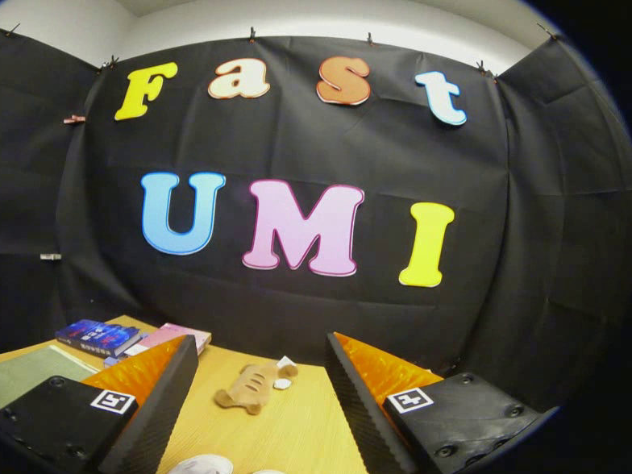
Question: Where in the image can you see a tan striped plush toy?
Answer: (250, 388)

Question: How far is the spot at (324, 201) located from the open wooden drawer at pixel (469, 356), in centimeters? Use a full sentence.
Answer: The camera can't see the open wooden drawer from here.

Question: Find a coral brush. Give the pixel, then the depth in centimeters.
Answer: This photo doesn't show any coral brush.

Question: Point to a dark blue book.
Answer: (97, 336)

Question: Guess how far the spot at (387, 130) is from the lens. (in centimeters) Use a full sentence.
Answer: In this image, the depth of the spot at (387, 130) is roughly 76.0 cm.

